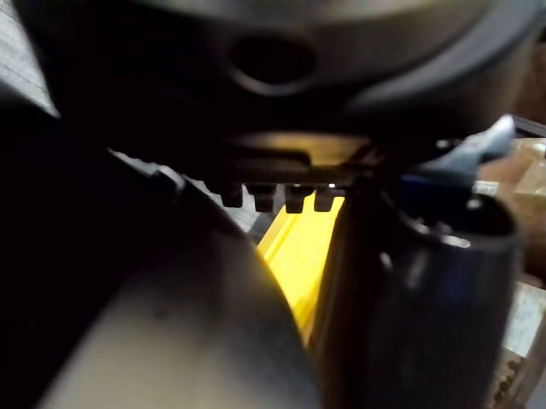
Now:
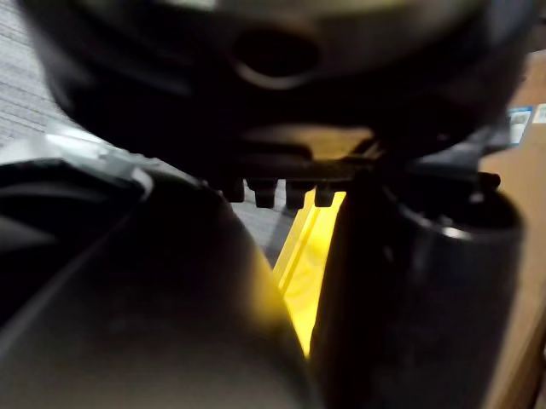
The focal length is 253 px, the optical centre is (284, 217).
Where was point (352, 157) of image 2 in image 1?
[351, 163]
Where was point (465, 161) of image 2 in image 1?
on the gripper
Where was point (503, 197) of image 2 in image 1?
on the gripper
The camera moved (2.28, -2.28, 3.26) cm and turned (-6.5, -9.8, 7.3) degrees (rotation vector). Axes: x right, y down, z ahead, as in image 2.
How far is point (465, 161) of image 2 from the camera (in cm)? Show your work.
In image 1: it moves with the camera, so can't triangulate
Estimated depth ~ 5.7 cm
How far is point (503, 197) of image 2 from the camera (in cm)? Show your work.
In image 1: it moves with the camera, so can't triangulate
Estimated depth ~ 5.6 cm
